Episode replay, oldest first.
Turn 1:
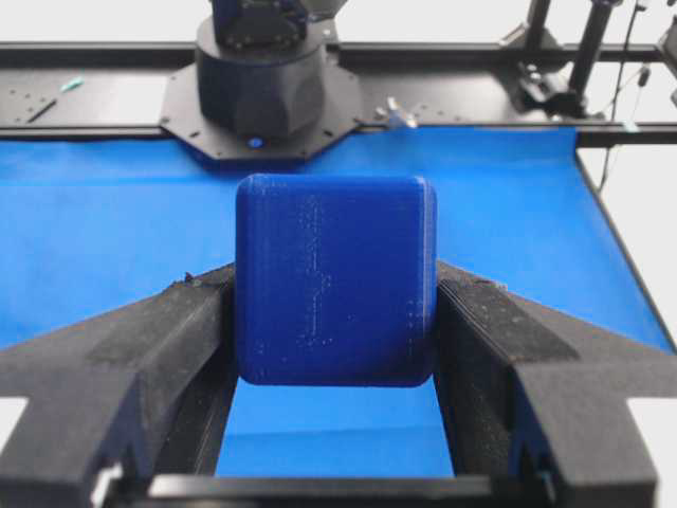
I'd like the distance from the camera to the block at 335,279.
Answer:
0.128 meters
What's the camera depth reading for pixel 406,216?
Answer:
0.127 meters
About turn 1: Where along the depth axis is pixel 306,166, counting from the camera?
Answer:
0.647 meters
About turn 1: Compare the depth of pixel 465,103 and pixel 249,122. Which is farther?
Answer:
Pixel 465,103
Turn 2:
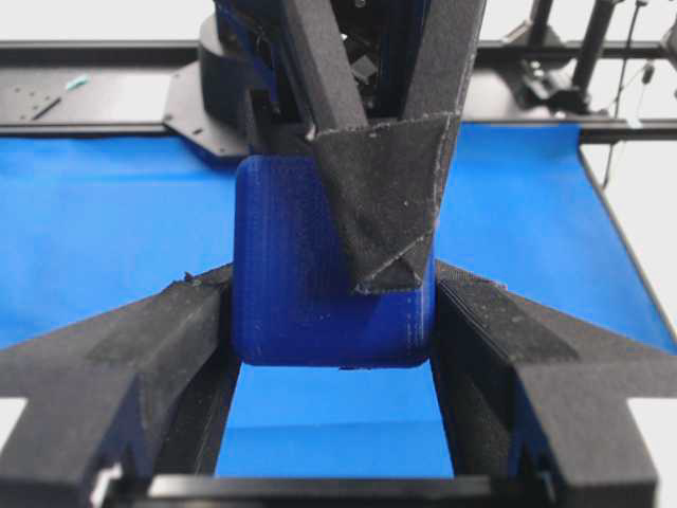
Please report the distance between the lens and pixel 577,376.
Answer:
0.090 meters
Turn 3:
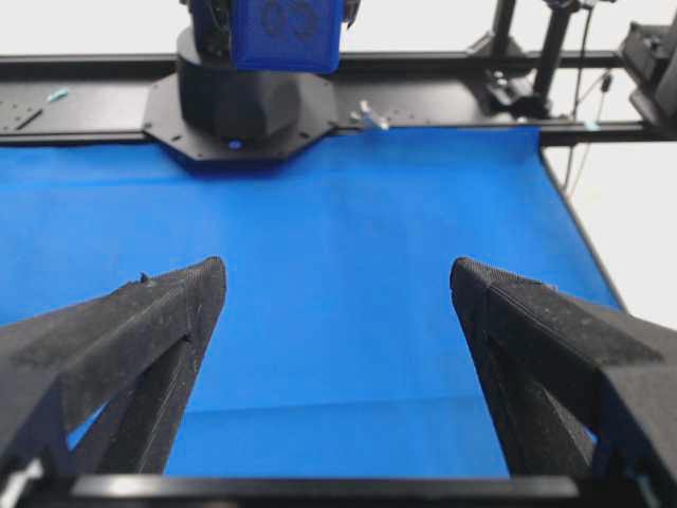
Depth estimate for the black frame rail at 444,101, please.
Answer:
0.807 meters
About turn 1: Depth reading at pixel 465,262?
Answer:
0.578 meters
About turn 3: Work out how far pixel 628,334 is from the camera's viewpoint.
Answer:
0.102 meters
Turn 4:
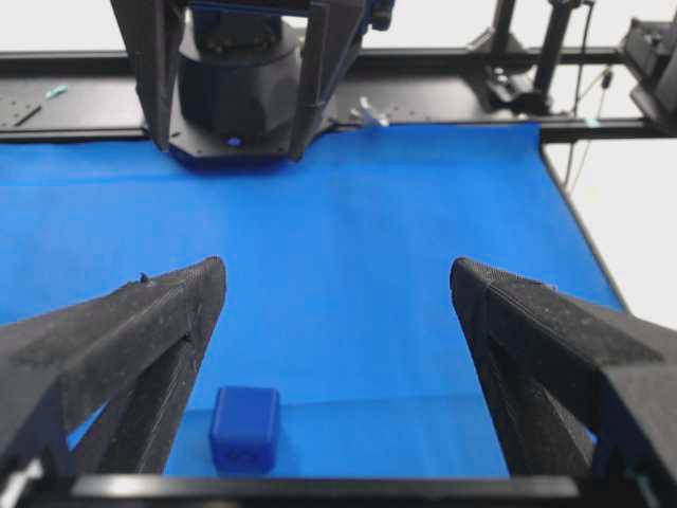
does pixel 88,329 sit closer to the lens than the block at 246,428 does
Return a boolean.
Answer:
True
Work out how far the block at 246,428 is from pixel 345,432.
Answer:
0.080 meters
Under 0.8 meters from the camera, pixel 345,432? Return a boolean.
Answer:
True
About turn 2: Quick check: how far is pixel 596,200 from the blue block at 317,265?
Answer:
0.561 meters
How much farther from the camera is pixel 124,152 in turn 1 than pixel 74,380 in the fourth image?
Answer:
0.563 meters
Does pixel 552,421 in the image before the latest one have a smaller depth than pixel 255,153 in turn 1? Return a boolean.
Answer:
True
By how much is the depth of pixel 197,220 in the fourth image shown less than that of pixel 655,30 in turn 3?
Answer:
0.247 meters
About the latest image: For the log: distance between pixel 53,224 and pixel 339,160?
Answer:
0.281 meters
